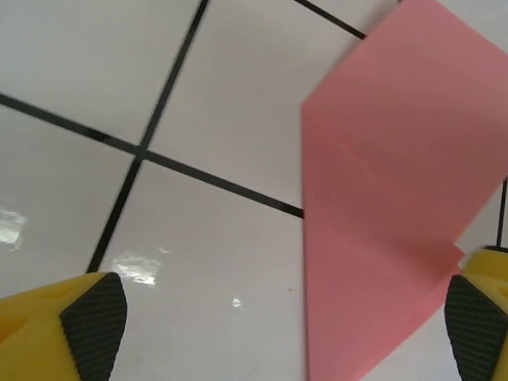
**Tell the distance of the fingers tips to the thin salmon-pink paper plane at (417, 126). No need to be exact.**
roughly 14cm

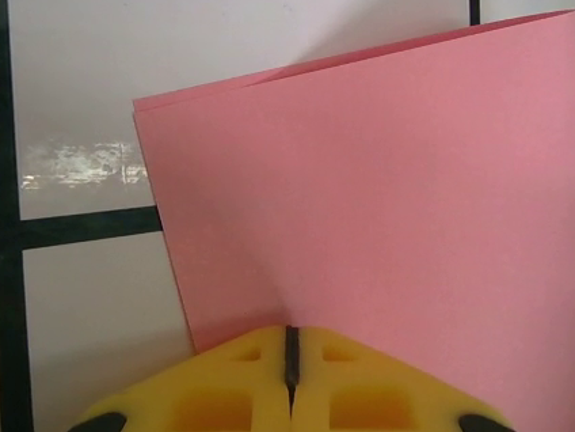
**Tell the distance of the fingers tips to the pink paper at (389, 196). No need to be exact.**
roughly 3cm

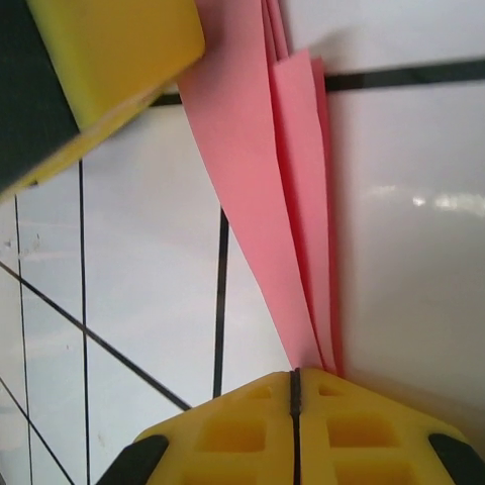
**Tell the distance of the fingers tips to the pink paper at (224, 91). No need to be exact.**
roughly 8cm

